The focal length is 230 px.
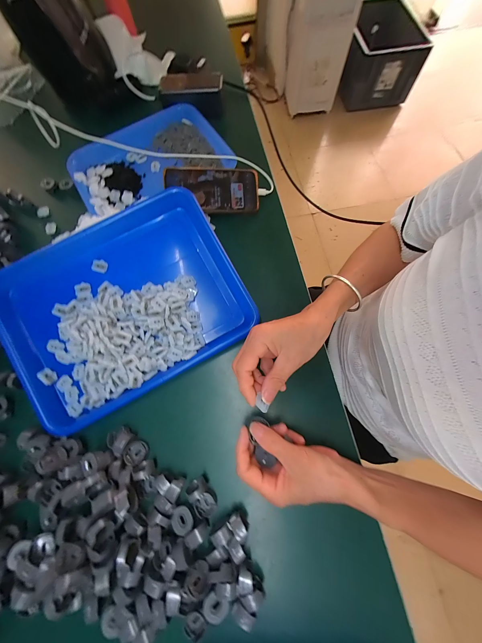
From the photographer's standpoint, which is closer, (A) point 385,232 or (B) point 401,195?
(A) point 385,232

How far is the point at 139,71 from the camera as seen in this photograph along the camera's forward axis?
52.3 centimetres

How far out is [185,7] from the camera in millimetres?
675

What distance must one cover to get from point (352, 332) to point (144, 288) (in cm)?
36.0

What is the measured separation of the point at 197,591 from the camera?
248 mm

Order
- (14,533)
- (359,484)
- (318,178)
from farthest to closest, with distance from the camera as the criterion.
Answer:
(318,178)
(14,533)
(359,484)

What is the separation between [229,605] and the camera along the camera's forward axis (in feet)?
0.816

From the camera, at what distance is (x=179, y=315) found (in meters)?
0.337

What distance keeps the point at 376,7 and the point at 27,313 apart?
8.580 feet

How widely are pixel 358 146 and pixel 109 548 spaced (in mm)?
1910

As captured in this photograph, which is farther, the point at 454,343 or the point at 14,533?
the point at 14,533

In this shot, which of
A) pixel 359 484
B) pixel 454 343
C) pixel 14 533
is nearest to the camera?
pixel 454 343

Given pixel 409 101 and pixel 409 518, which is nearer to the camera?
pixel 409 518

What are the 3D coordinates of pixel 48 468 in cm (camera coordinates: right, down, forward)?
(-23.7, 18.2, 27.8)

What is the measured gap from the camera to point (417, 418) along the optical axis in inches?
9.32

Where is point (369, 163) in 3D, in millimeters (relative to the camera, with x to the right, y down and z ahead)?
(755, -928, 1325)

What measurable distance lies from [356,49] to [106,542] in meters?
2.111

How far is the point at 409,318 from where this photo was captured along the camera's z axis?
0.784 feet

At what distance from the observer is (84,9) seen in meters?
0.487

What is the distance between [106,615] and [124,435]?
17.8 centimetres

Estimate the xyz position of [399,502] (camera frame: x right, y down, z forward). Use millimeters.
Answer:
(169, 192, 240)

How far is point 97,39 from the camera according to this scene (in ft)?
1.714

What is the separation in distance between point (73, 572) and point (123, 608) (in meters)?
0.074
